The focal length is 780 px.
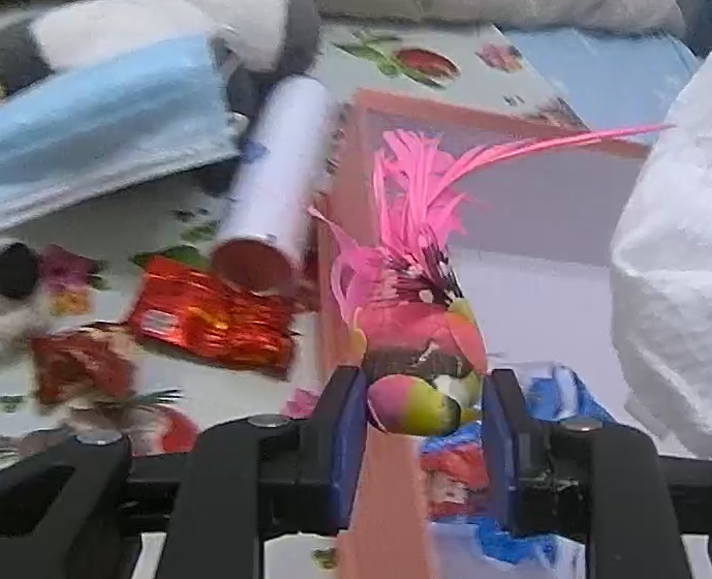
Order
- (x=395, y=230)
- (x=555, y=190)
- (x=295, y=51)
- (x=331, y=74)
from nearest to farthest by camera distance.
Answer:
(x=395, y=230)
(x=555, y=190)
(x=295, y=51)
(x=331, y=74)

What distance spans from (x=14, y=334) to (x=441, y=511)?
0.247 meters

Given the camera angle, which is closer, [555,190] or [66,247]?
[66,247]

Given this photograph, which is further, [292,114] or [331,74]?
[331,74]

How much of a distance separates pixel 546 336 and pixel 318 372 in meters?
0.169

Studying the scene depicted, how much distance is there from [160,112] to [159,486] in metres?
0.355

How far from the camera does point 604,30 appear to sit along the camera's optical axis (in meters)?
0.965

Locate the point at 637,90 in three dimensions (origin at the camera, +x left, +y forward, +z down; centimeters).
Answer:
(-34.0, 87.5, -23.9)

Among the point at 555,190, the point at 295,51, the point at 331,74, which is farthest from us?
the point at 331,74

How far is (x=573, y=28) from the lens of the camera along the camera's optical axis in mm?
943

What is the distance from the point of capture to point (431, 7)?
2.657ft

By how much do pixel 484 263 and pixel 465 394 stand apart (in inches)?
16.69

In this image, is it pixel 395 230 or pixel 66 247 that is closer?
pixel 395 230

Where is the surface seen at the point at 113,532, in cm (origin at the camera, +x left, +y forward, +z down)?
(3.0, 8.8, 3.0)

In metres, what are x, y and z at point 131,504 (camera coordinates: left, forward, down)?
(0.029, 0.095, 0.028)

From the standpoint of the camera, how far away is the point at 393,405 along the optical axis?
0.151 m

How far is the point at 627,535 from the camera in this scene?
0.074 m

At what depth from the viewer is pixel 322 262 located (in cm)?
48.9

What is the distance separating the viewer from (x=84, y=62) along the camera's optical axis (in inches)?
18.03

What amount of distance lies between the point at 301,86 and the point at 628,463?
526 millimetres

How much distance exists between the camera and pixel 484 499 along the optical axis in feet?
1.289

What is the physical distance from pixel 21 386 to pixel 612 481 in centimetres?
38.0

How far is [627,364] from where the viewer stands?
20.2cm
